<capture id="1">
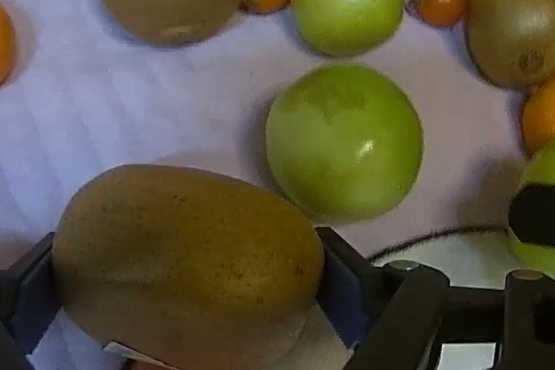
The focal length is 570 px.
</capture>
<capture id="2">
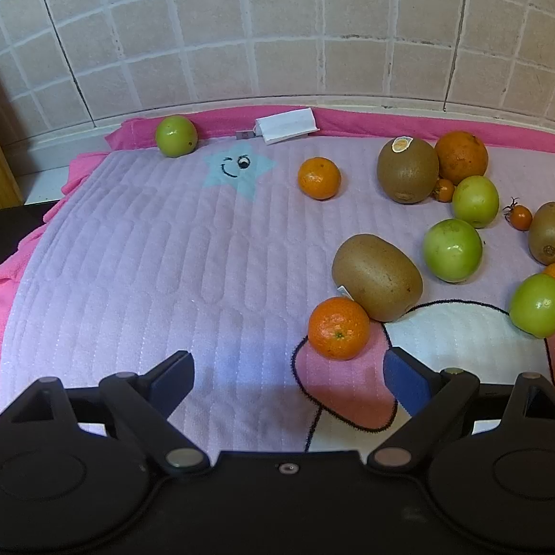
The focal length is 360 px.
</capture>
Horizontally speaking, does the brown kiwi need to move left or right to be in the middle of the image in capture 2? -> left
